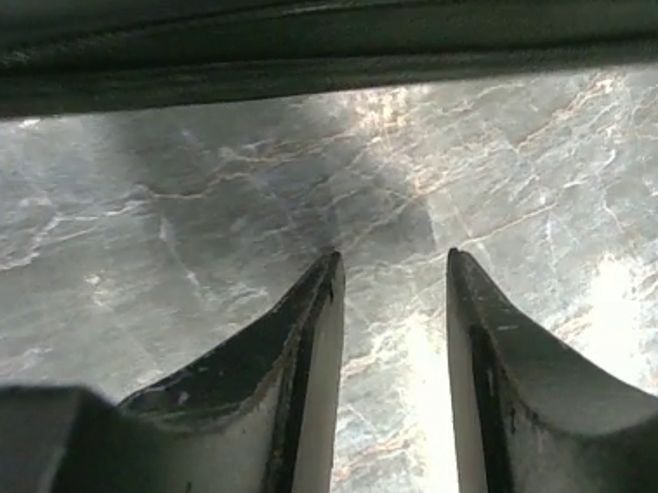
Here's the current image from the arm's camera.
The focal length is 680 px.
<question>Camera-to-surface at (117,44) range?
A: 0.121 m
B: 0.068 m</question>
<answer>A</answer>
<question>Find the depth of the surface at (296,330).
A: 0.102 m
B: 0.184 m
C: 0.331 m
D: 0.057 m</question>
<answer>A</answer>
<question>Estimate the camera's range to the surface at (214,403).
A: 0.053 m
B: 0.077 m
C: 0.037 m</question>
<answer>B</answer>
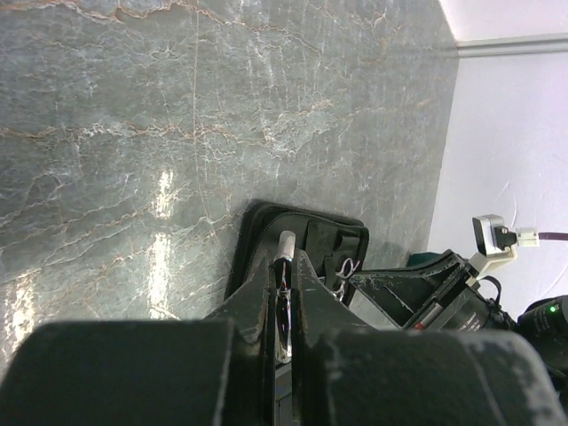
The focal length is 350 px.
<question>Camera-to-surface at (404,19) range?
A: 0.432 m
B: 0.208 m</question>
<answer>A</answer>
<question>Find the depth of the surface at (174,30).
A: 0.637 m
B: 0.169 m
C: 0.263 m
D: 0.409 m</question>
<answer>B</answer>
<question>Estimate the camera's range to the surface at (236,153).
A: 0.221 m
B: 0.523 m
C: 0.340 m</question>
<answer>A</answer>
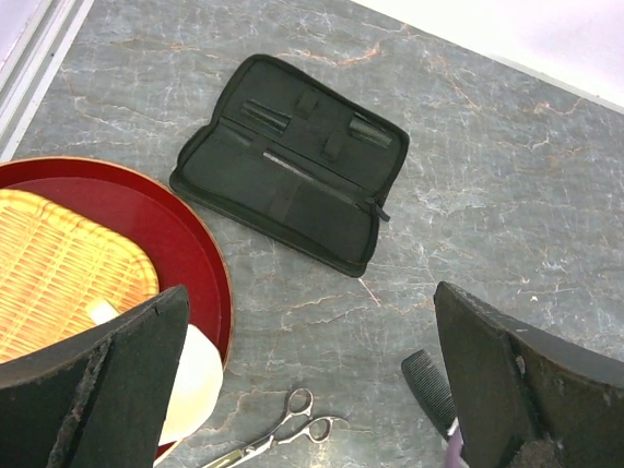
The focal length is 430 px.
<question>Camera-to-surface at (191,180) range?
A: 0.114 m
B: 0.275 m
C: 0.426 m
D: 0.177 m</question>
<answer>C</answer>
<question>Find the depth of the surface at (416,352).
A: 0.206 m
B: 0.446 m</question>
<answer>B</answer>
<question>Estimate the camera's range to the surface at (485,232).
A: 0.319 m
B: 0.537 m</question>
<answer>B</answer>
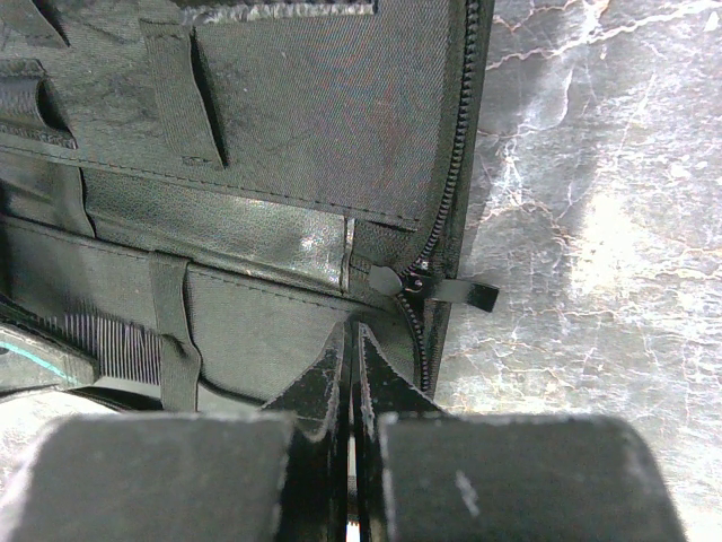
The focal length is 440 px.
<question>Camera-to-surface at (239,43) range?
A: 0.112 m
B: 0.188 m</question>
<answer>A</answer>
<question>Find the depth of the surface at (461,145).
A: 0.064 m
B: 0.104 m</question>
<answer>B</answer>
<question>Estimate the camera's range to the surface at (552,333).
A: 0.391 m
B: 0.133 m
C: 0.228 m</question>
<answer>B</answer>
